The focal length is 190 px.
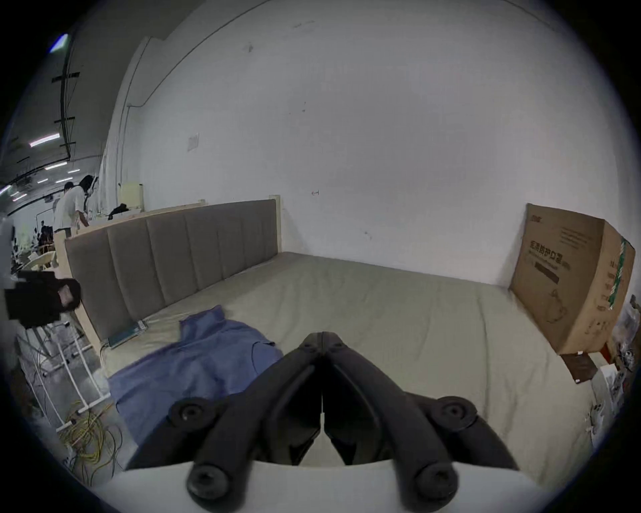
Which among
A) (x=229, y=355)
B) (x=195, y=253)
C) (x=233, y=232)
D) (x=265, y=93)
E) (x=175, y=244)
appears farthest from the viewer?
(x=265, y=93)

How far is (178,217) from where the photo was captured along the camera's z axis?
0.584 metres

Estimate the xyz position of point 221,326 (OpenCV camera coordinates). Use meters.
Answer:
(-0.299, 0.209, 0.498)

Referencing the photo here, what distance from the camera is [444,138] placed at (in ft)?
2.309

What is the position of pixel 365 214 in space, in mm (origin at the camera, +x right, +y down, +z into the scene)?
(245, -232, 1007)

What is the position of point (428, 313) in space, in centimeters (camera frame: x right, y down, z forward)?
(38.6, 20.2, 59.0)

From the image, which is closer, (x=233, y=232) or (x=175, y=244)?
(x=175, y=244)

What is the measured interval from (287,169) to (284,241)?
476mm

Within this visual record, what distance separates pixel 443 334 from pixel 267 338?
1.739ft

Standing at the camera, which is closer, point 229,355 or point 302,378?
point 302,378

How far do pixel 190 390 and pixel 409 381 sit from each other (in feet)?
1.610

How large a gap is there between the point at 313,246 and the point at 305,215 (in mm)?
202

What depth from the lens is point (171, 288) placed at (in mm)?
585

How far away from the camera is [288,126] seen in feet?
3.325

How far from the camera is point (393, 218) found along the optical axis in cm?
95.2

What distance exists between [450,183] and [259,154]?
3.937 ft

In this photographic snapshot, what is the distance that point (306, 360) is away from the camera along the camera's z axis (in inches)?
3.18

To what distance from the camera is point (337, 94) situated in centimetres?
83.5

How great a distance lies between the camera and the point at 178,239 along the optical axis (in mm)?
595

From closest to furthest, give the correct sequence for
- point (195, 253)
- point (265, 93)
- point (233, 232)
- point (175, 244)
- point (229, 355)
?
point (229, 355) < point (175, 244) < point (195, 253) < point (233, 232) < point (265, 93)

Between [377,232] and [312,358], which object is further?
[377,232]

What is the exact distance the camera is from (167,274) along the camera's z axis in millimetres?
566

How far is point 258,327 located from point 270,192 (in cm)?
94.7
